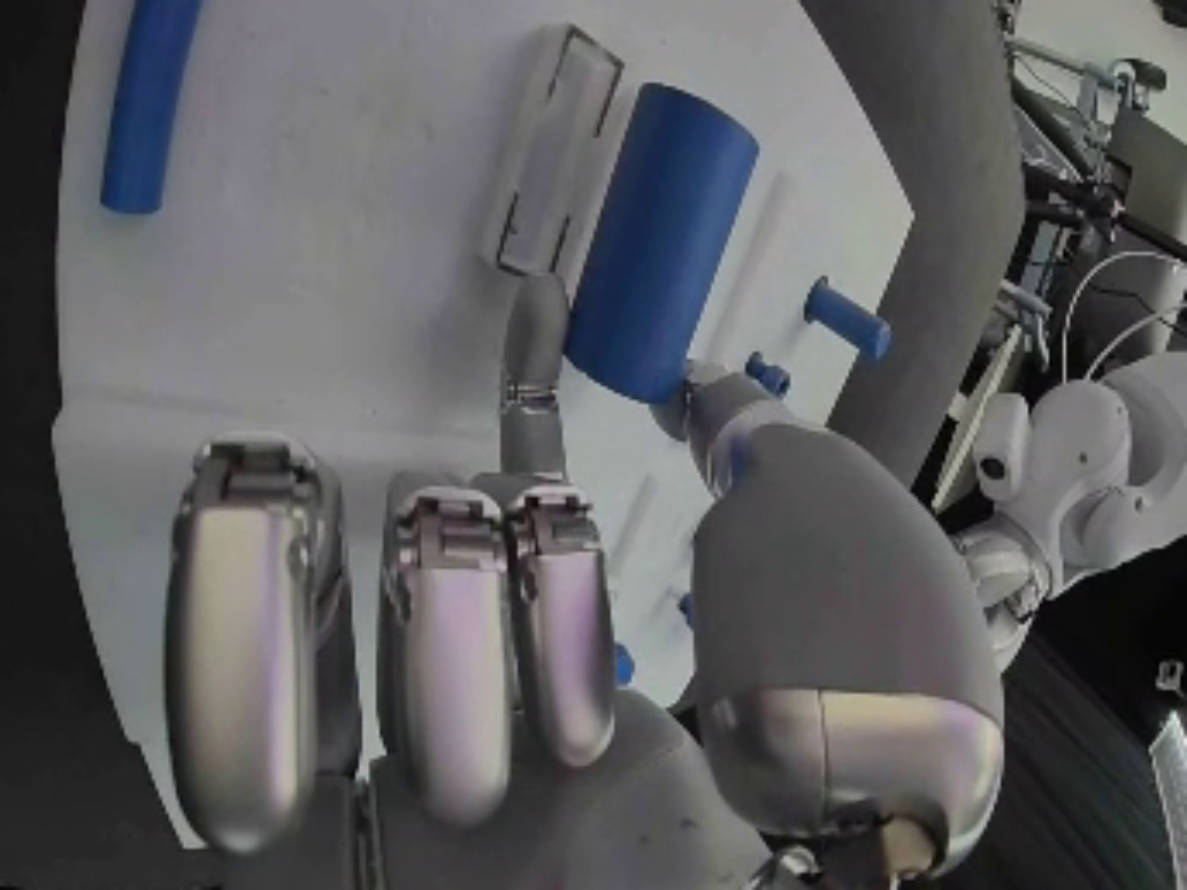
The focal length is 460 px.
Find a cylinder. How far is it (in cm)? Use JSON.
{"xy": [660, 236], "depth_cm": 10.6}
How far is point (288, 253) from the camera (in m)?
0.097
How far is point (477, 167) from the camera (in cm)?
11.7
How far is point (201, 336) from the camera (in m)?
0.091
